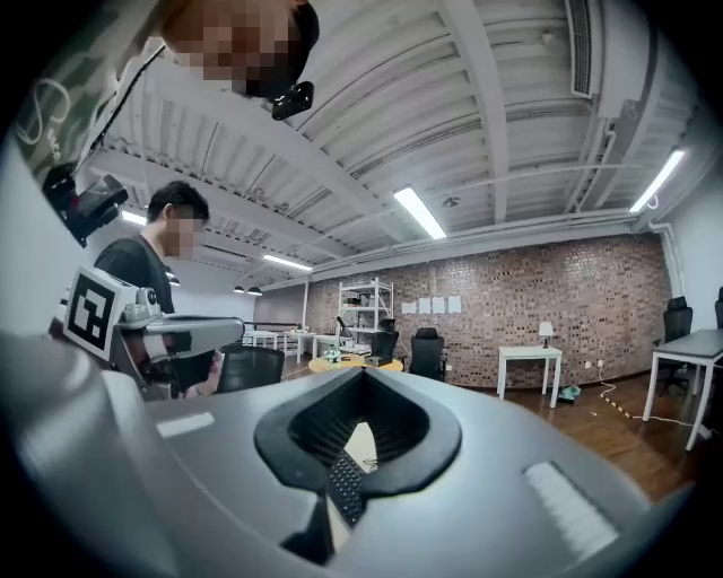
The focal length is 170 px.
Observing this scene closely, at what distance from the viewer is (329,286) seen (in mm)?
4732

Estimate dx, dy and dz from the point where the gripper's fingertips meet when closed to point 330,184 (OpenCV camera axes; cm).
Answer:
(-37.9, -116.2, 161.6)

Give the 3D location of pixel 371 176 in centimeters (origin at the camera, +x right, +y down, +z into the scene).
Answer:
(7.1, -136.3, 195.6)

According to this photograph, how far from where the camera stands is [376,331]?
2.922 metres

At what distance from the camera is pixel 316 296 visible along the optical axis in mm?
4963

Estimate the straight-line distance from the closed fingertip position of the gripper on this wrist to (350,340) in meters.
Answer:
3.560

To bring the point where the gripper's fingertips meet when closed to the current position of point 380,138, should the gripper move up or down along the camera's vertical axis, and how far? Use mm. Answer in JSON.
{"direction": "up", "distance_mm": 1520}

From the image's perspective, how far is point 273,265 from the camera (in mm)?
4549

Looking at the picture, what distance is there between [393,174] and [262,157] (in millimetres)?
1589

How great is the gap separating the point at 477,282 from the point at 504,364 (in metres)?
1.357

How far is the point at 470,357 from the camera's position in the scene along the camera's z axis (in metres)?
2.431

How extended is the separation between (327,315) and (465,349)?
11.183 ft

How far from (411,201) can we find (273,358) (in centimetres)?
177.9

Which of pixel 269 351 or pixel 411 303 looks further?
pixel 411 303

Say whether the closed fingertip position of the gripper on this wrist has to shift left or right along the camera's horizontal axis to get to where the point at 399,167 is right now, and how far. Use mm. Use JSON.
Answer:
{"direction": "right", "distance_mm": 406}

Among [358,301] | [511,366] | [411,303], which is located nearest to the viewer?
[511,366]

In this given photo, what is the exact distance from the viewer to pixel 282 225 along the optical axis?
277.4 cm

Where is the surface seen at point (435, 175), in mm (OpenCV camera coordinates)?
(868, -1359, 1840)

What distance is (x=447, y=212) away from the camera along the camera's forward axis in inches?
99.48

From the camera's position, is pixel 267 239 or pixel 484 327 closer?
pixel 484 327

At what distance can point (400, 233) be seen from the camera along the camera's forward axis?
2.947 m

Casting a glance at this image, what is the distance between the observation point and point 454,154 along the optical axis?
1.481 m

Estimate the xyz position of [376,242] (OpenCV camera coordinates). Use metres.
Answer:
(0.259, -0.982, 3.868)

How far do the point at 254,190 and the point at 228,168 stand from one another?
1.644 ft

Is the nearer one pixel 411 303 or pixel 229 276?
pixel 411 303

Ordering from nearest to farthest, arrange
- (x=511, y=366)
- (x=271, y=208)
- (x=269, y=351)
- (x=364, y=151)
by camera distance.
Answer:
(x=269, y=351), (x=364, y=151), (x=511, y=366), (x=271, y=208)

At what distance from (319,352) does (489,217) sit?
16.228ft
